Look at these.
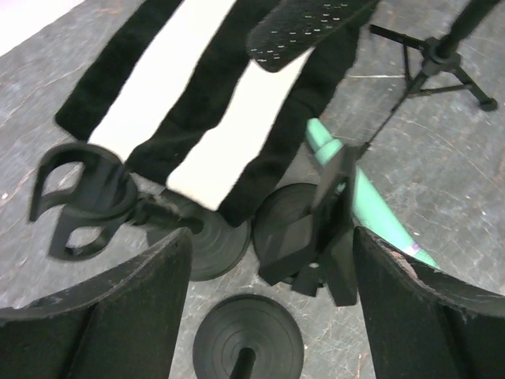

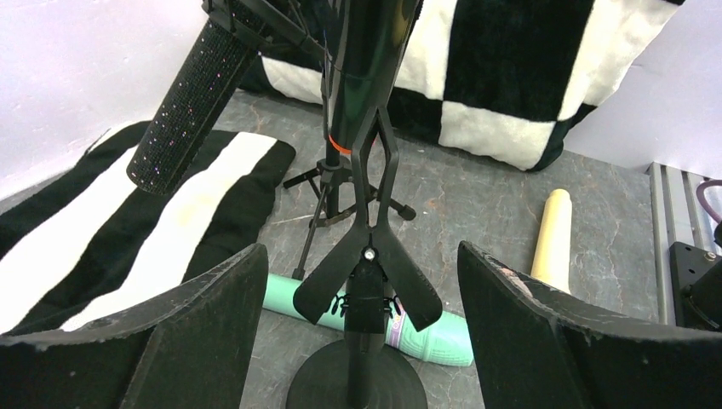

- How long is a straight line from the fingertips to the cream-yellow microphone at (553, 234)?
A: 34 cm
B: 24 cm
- A
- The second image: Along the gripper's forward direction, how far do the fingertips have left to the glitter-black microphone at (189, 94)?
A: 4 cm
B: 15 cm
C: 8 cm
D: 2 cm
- B
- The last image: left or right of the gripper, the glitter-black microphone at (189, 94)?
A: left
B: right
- A
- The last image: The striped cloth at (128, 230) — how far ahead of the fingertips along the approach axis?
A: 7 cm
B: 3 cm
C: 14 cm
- C
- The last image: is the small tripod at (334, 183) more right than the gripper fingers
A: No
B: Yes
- A
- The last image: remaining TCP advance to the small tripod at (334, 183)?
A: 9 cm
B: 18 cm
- B
